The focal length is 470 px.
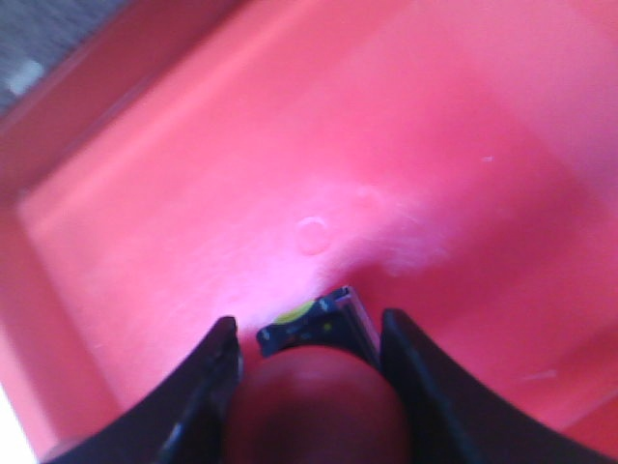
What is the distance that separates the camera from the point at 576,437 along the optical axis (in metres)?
0.154

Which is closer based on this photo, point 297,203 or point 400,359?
point 400,359

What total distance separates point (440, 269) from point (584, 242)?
4.9 centimetres

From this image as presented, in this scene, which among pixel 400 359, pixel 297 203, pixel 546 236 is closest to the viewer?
pixel 400 359

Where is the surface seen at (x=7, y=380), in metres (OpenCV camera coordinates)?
(-0.121, 0.063, 0.188)

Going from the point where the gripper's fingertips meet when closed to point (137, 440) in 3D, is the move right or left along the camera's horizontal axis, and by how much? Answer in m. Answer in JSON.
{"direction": "left", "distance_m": 0.025}

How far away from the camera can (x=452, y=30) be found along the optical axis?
185mm

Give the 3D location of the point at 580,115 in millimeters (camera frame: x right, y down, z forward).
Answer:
(97, -38, 172)

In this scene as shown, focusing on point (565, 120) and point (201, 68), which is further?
point (201, 68)

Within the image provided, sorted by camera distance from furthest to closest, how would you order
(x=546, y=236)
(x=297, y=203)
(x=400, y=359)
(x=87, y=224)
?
(x=87, y=224) > (x=297, y=203) > (x=546, y=236) > (x=400, y=359)

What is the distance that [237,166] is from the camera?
20.1 cm

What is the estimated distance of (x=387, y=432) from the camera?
88 millimetres

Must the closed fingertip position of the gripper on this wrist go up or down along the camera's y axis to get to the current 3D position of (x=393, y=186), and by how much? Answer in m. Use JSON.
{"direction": "up", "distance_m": 0.046}

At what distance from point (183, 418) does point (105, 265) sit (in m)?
0.157

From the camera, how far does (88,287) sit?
213 mm

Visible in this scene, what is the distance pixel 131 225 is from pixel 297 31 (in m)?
0.111

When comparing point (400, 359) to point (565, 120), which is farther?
point (565, 120)

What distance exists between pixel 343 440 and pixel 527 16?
0.547 feet

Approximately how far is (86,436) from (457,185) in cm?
17.8

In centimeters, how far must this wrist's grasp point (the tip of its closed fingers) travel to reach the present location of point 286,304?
7.3

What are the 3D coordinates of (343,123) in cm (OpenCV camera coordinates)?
(1.3, -4.0, 19.2)

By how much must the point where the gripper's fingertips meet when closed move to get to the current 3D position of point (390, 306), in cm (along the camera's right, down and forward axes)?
(2.9, 0.1, 6.3)

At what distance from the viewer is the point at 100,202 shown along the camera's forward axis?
21.6 centimetres

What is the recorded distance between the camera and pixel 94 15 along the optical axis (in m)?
0.186

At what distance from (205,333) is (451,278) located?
102 mm

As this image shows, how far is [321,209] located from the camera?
0.626ft

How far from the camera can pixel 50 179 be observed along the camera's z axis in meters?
0.223
